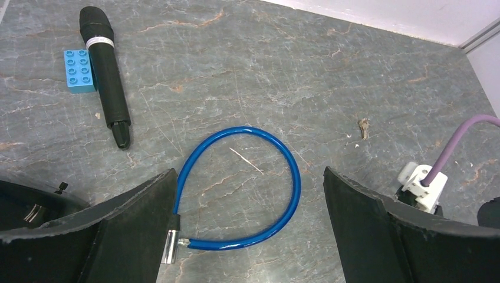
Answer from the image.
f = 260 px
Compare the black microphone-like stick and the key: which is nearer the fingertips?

the black microphone-like stick

